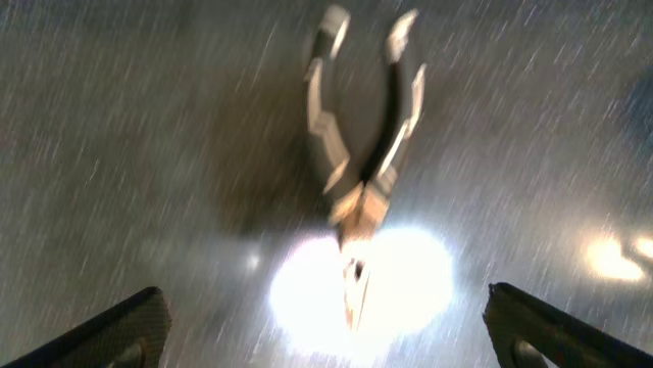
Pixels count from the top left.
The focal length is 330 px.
Teleop check — nudging the hand 5 centimetres forward, would it still be short of the pale-handled metal pliers at pixel (359,217)? Answer: Yes.
Tell me which way, left or right, the TCP should go for the pale-handled metal pliers at pixel (359,217). Reply in plain English. Answer: The pale-handled metal pliers at pixel (359,217) lies to the gripper's right.
